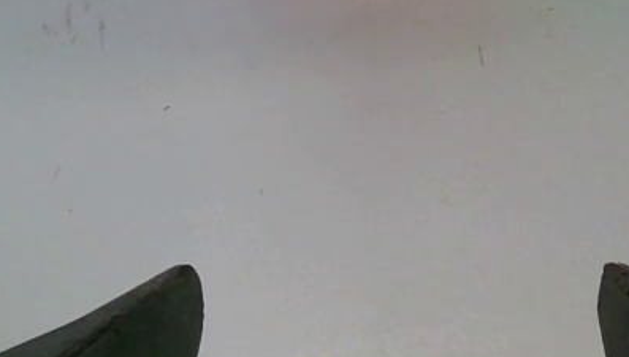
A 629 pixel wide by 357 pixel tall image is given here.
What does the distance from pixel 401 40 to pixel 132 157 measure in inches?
5.37

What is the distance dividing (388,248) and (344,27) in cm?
10.8

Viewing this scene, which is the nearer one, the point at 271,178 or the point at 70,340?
the point at 70,340

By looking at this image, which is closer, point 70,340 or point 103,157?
point 70,340

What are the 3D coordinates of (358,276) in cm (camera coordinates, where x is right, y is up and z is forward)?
(2.2, -4.8, 32.9)

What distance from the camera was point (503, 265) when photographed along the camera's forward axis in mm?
339

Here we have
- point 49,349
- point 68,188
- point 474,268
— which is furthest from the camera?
point 474,268

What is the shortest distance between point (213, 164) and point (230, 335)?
79 mm

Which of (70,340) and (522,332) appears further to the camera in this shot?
(522,332)

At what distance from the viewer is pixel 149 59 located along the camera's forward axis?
31.5 cm

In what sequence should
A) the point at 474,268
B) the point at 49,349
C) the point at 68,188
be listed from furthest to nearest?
the point at 474,268
the point at 68,188
the point at 49,349

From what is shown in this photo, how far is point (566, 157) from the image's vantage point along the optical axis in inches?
13.55

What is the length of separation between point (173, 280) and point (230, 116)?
0.188 meters

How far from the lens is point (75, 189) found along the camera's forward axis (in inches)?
12.23

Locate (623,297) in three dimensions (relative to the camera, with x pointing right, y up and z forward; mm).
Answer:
(60, -23, 125)

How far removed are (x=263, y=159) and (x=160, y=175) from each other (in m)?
0.046

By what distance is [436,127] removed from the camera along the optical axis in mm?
334

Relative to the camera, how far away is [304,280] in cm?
32.5

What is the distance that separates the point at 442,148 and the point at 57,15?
18.3 cm

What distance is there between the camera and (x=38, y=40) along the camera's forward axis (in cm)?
30.9

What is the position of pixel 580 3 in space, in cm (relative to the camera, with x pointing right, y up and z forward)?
(14.0, 9.2, 34.5)

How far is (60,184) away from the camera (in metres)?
0.310

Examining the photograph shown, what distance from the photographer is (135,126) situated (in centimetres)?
31.4
